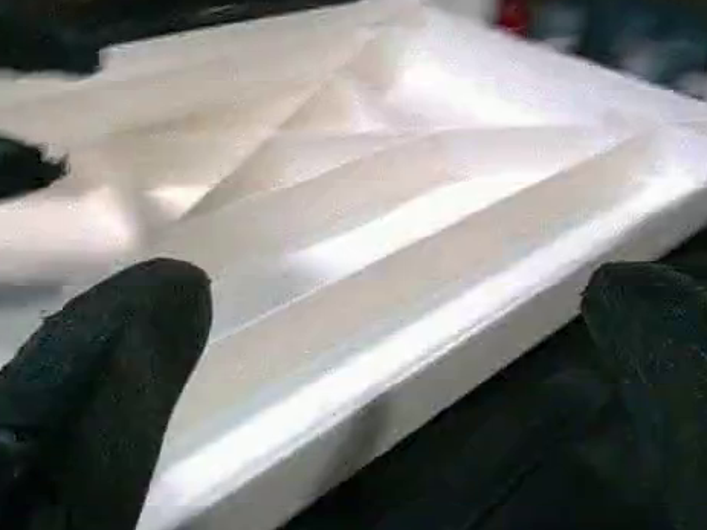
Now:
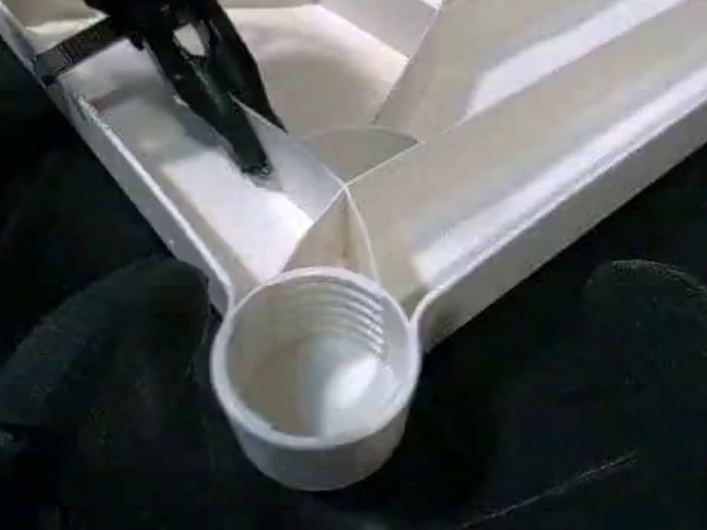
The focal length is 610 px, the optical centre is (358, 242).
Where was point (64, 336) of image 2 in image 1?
on the gripper
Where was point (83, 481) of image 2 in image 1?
on the gripper
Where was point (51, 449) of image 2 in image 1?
on the gripper
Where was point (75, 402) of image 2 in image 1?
on the gripper
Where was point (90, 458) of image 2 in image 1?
on the gripper
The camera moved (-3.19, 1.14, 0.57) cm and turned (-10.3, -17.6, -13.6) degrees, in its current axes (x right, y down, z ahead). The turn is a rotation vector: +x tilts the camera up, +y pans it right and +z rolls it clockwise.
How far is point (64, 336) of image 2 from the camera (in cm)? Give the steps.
In image 1: it moves with the camera, so can't triangulate
Depth by eye ≈ 7.0 cm
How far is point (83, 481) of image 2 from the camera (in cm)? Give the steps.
In image 1: it moves with the camera, so can't triangulate
Depth by eye ≈ 6.3 cm
